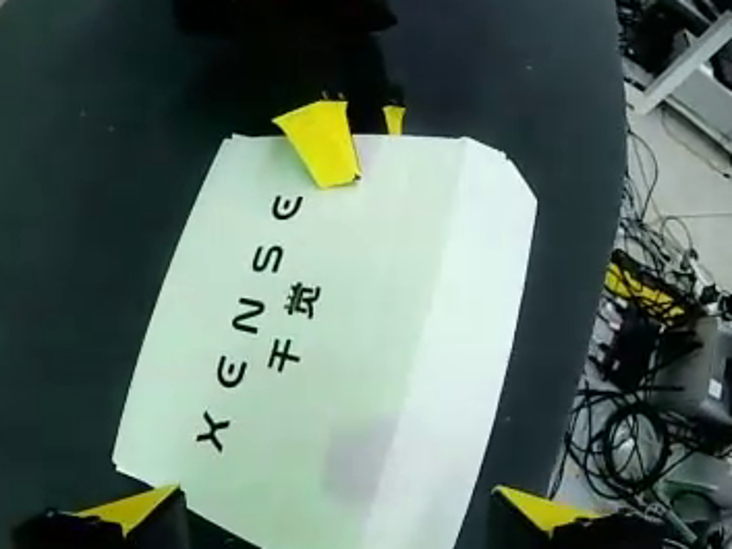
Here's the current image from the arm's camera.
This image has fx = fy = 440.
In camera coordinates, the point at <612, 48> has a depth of 361 mm.
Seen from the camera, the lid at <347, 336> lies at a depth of 167 mm.
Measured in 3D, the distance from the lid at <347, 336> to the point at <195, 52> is 275 mm.
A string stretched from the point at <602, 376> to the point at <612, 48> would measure 815 mm.
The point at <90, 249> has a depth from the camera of 251 mm.
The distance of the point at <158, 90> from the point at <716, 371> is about 1130 mm.
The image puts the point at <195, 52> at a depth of 300 mm.
